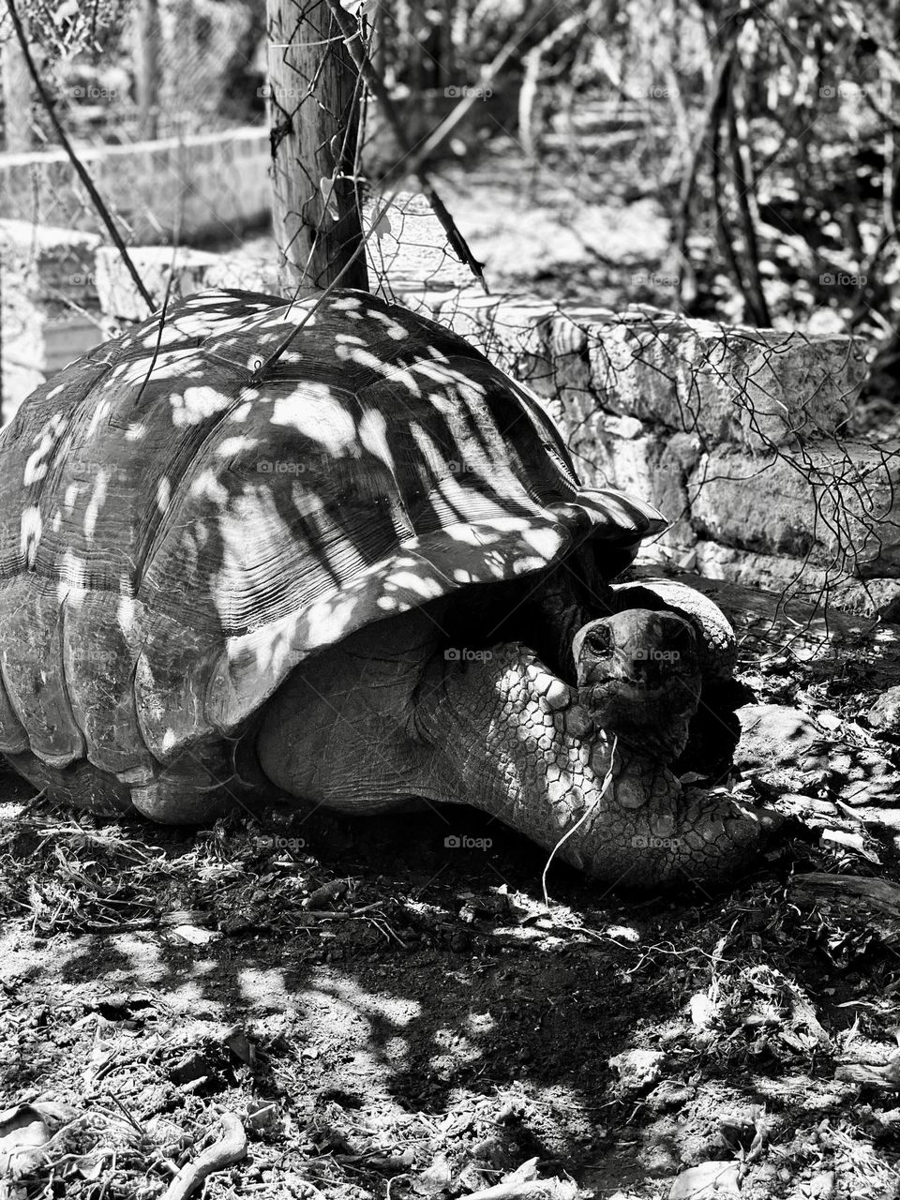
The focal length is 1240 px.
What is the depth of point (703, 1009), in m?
2.447
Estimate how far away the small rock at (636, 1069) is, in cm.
234.0
